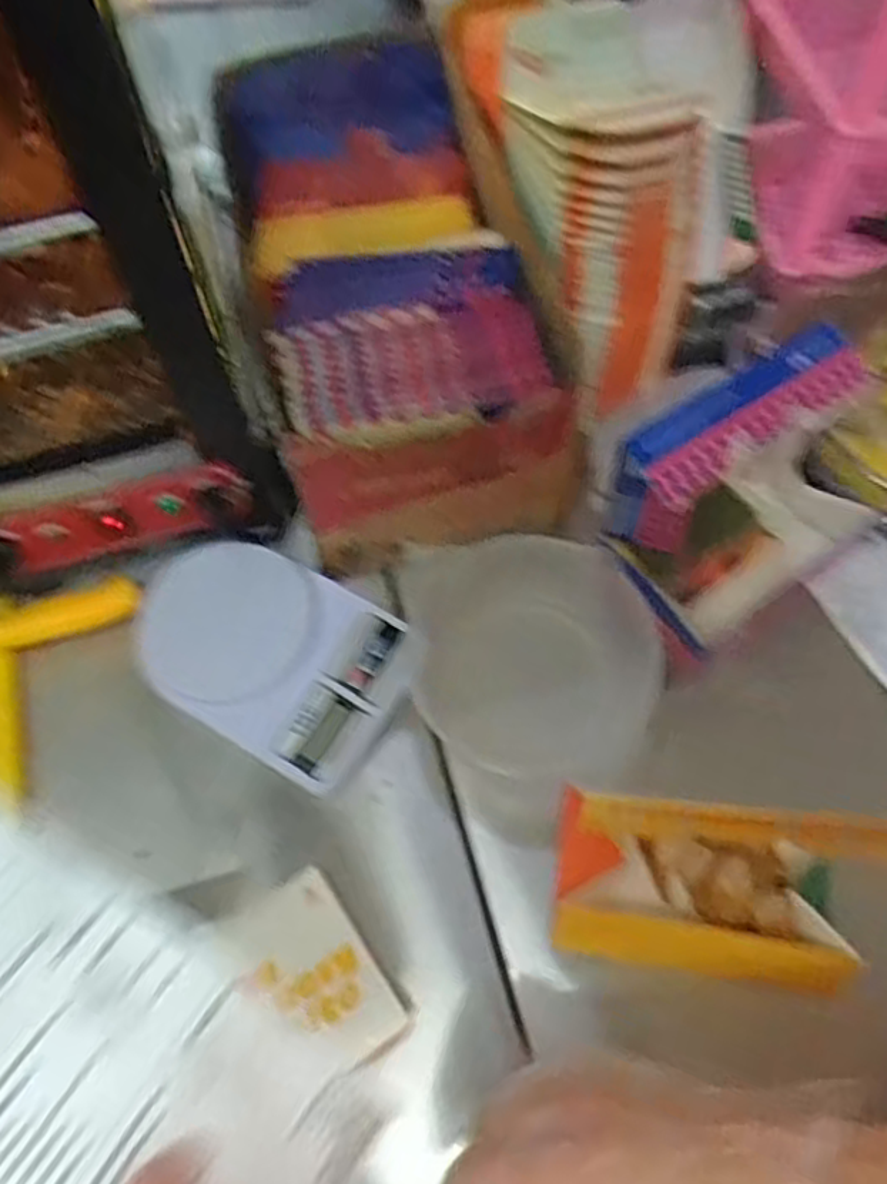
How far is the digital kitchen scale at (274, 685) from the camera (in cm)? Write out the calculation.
Opposite edges: (147, 583), (386, 730)
Real size ≈ 19.8 cm
Size in the image = √((386 - 147)² + (730 - 583)²) = 281 px
Focal length ≈ 890 px
Distance = focal length · real size / size in the image = 890 · 19.8 / 281 = 62.7 cm
